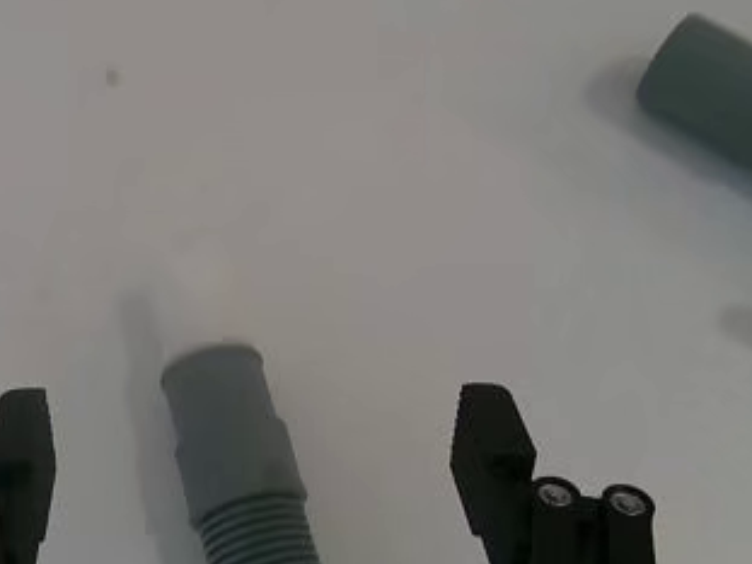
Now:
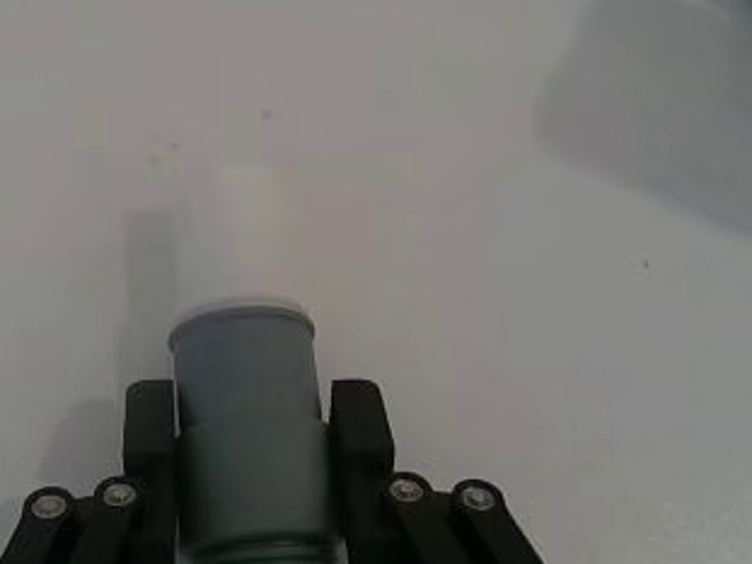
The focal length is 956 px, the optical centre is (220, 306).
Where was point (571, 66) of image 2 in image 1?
[498, 167]
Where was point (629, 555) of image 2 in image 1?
hidden
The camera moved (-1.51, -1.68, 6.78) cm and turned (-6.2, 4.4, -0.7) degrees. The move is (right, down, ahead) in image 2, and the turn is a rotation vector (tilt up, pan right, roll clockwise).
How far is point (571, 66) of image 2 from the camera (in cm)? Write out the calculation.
In image 1: (498, 167)
Lens distortion: small
Corrected for the turn = (498, 167) rotated by (6.2, -4.4, 0.7) degrees = (427, 66)
Disparity in x = 427 − 571 = -144 px
Pixels from centre = 427 − 220 = 207 px
Depth = (focal length × move right − pixels from centre × move ahead) ÷ disparity = (956 × (-1.51) − 207 × 6.78) ÷ (-144) = (-1443.56 − 1403.46) ÷ (-144) = -2847.02 ÷ (-144) = 19.8 cm
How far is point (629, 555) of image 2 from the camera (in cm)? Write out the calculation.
In image 1: hidden, so can't triangulate
Depth ≈ 16.4 cm
